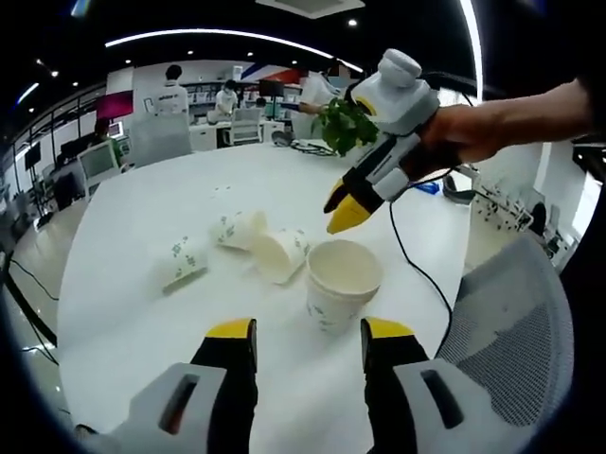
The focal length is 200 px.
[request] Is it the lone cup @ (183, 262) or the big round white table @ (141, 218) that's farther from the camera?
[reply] big round white table
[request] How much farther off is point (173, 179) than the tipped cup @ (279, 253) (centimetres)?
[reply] 32.8
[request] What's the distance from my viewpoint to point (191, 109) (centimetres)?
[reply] 365.3
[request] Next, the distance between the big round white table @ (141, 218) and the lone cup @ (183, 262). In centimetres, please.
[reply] 29.1
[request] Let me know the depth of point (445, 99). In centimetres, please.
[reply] 348.1
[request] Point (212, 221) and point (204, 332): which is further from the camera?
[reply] point (212, 221)
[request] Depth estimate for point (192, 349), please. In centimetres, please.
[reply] 17.1
